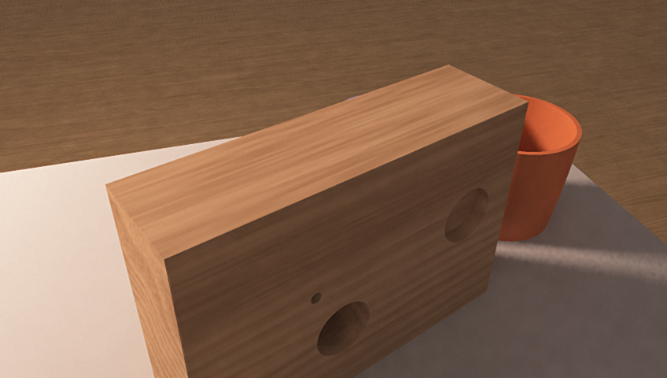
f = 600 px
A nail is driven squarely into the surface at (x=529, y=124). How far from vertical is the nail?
87°

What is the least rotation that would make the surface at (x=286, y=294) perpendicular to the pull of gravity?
90°

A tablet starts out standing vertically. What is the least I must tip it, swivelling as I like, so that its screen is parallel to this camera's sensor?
36°

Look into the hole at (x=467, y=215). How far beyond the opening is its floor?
0.9 centimeters

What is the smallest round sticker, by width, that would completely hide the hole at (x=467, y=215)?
3.2 centimeters

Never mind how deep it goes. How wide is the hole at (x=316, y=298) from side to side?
0.6 centimeters

